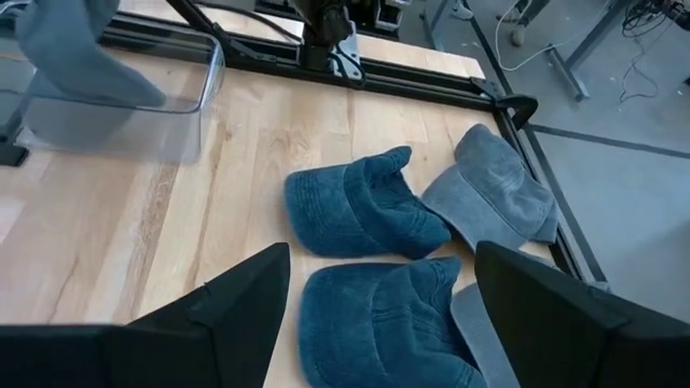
Q1. Does aligning the hand with the grey hat at (485,195) involve moving right? Format: JSON
A1. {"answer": true}

Q2. Compared with the jaws, is the stitched brim at (451,198) on the left or the right? Format: JSON
A2. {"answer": "right"}

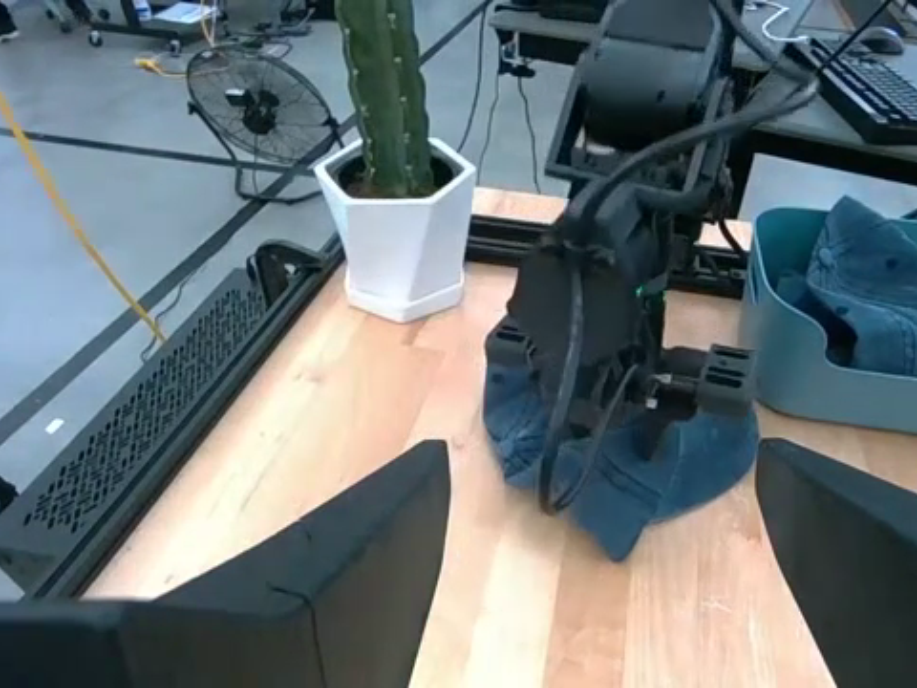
Q3. Does aligning the hand with the blue hat at (640,490) involve moving right? Format: JSON
A3. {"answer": true}

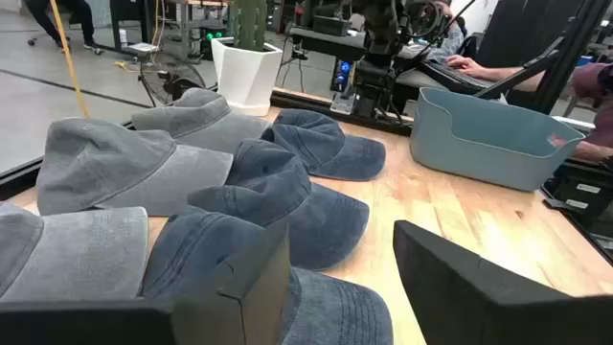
Q4. Does aligning the hand with the grey cap at (207,126) involve moving right? Format: JSON
A4. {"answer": false}

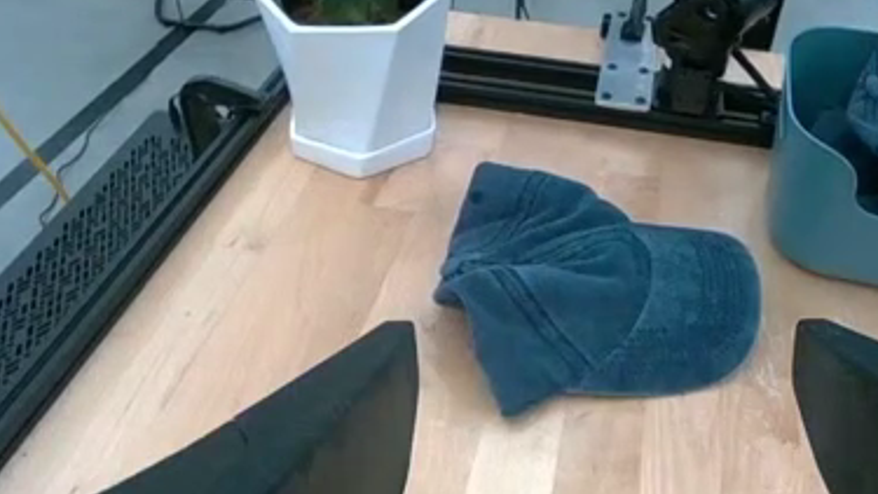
Q5. Does aligning the hand with the blue hat at (609,300) involve moving right? Format: JSON
A5. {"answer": true}

